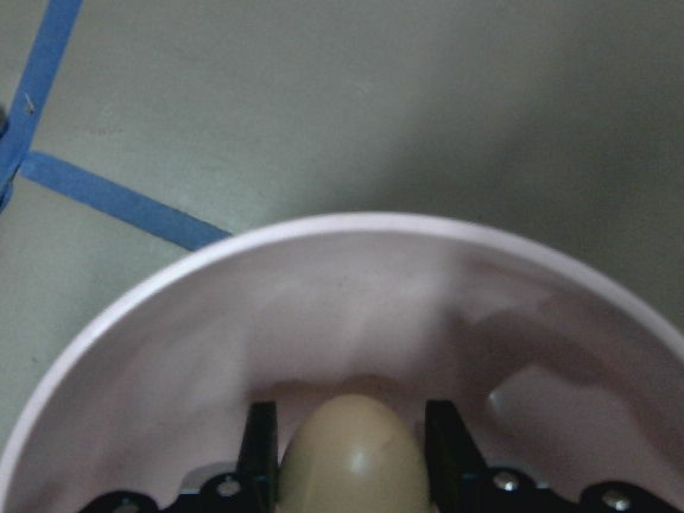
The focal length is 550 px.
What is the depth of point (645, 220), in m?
0.16
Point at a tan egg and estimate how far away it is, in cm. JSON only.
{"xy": [353, 463], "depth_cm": 13.0}
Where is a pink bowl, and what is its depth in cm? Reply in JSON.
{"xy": [341, 297], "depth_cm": 14.2}
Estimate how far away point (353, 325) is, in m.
0.15
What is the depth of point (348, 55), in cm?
16.4
